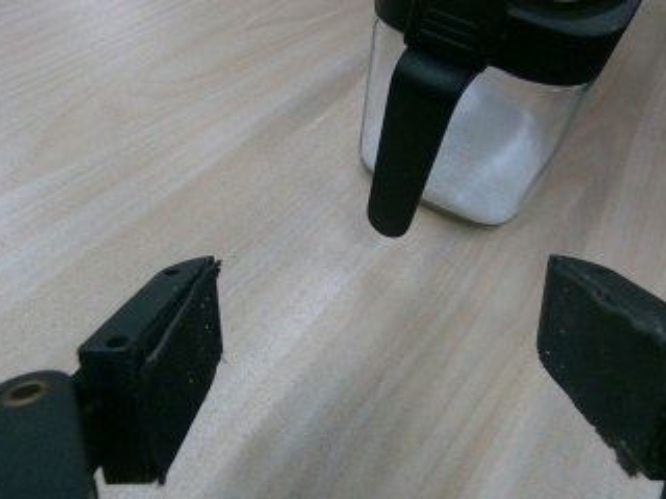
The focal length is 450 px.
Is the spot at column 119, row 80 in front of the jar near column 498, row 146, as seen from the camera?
No.
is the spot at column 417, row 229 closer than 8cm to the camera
No.
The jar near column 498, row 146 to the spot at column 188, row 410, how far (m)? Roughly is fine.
~0.13m
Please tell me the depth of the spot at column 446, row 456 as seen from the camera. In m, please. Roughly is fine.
It's roughly 0.13m from the lens.
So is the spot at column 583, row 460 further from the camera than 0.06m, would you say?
Yes.
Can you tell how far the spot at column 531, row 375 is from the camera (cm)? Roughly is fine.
Somewhere near 15cm.
